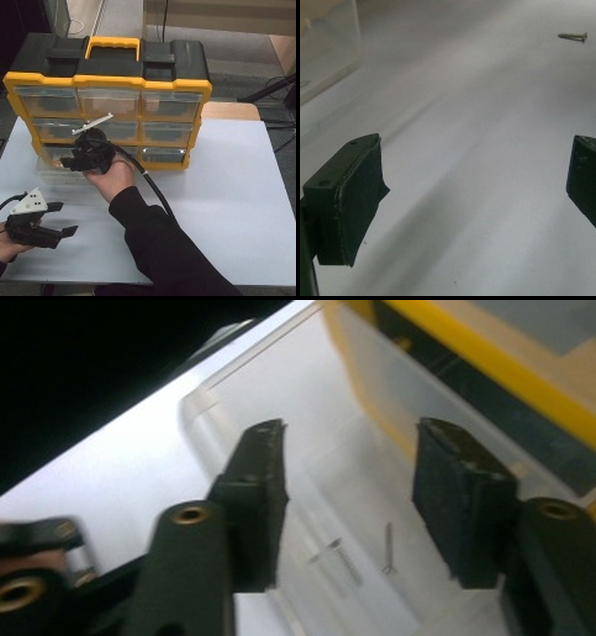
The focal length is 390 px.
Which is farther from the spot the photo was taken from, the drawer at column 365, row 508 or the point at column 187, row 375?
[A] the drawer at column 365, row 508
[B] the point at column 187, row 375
B

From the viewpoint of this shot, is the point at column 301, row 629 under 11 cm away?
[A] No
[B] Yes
A

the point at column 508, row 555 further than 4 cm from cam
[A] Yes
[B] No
A

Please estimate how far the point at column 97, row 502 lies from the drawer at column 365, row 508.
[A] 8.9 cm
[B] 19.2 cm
B

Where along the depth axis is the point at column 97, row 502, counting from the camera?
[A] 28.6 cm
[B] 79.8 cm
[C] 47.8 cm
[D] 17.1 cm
A

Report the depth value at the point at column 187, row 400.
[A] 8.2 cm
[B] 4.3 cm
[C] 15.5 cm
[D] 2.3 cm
C

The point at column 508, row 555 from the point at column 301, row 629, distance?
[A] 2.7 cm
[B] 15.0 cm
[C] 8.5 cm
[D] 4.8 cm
B

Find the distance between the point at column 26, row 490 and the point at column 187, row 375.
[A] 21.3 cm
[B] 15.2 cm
B

